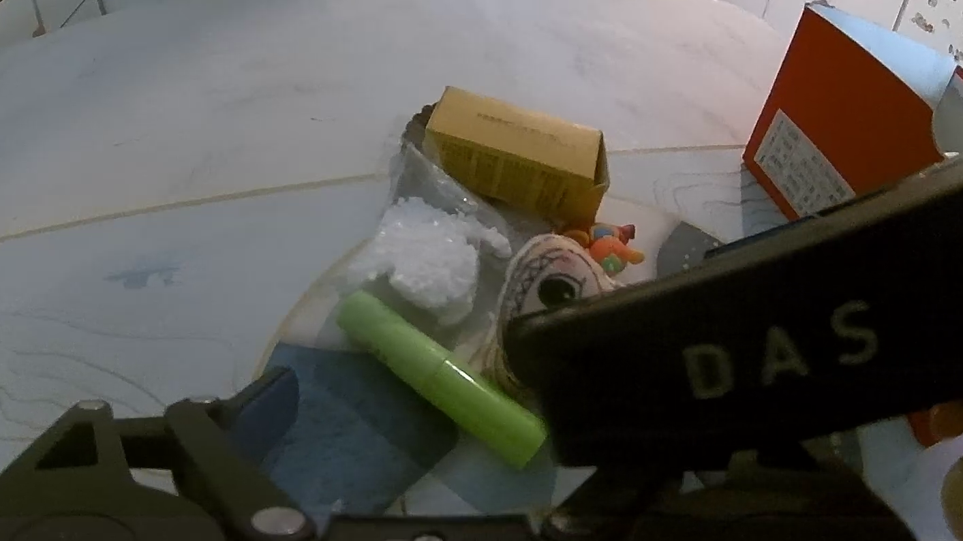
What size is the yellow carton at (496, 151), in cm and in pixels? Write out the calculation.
Actual span ≈ 7.1 cm
Edges: (426, 131), (608, 185)
Apparent span = √((608 - 426)² + (185 - 131)²) = 190 px
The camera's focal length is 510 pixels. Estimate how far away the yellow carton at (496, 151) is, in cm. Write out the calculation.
Distance = focal length × actual span / apparent span = 510 × 7.1 / 190 = 19.1 cm
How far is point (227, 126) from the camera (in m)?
0.244
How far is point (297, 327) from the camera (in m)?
0.171
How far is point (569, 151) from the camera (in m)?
0.183
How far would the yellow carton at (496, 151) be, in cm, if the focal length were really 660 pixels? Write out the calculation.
Distance = focal length × actual span / apparent span = 660 × 7.1 / 190 = 24.7 cm
